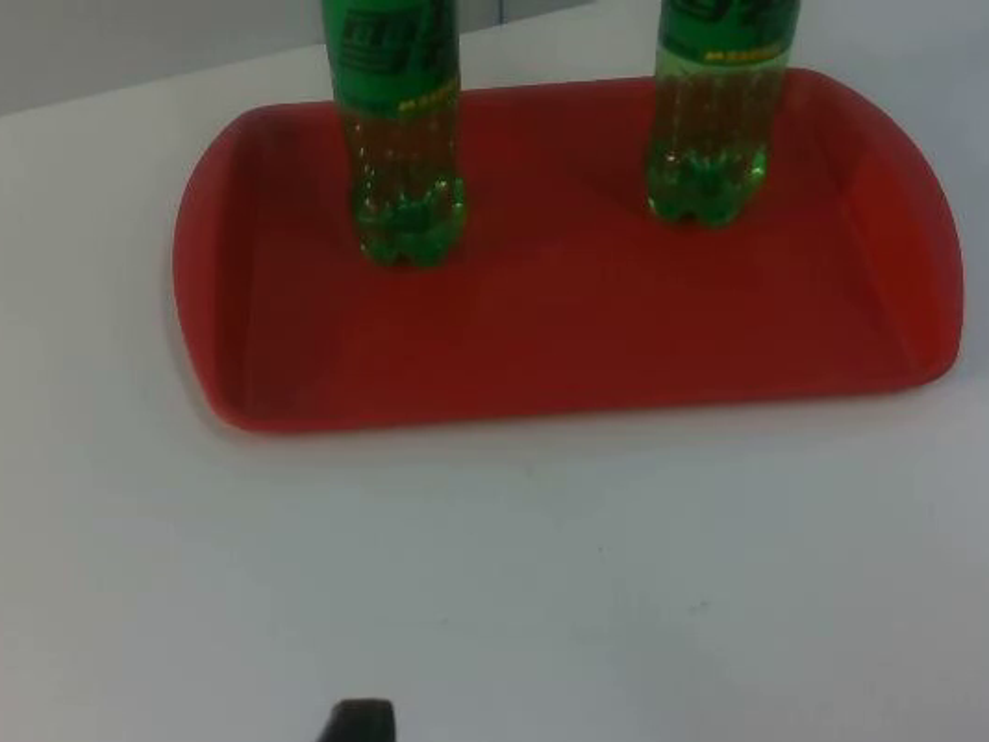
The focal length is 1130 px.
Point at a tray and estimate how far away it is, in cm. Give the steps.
Pixel: (567, 343)
Endpoints: (172, 276), (952, 223)
Apparent size = sqrt((952 - 172)**2 + (276 - 223)**2) = 782 px
Physical size ~ 37.9 cm
Depth = focal length * physical size / apparent size = 1130 * 37.9 / 782 = 54.8 cm
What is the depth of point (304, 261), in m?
0.60
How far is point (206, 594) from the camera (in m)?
0.47
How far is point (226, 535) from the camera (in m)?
0.49
